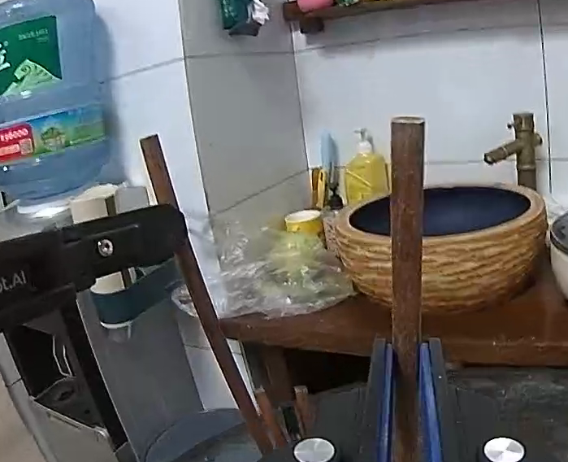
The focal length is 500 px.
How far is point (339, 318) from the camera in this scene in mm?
857

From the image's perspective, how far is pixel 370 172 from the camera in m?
1.12

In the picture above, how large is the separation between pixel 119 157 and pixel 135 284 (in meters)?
0.31

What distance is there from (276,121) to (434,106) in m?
0.36

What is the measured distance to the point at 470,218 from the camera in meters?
0.97

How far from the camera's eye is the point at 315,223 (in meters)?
1.12

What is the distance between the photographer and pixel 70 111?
86.2cm

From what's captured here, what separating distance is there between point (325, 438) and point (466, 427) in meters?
0.03

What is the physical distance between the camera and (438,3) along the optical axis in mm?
982

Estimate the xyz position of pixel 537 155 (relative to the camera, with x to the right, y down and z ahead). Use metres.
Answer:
(0.546, -0.167, 0.980)

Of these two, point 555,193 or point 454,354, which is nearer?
point 454,354

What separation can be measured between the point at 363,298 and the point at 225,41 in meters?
0.58

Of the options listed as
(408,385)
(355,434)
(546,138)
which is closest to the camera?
(355,434)

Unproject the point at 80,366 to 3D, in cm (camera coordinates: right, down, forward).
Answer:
(-39.4, 24.7, 86.4)

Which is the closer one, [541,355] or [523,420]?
[523,420]

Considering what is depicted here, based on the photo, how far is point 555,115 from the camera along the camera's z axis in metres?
0.93

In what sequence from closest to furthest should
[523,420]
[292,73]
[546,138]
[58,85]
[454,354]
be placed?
[523,420]
[454,354]
[58,85]
[546,138]
[292,73]

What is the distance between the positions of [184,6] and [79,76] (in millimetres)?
237

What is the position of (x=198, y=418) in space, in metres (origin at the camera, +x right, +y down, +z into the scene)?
(-0.209, 0.418, 1.073)

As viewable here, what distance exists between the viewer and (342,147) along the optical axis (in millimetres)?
1208

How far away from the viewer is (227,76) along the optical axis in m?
0.98

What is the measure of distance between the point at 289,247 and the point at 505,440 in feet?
2.96
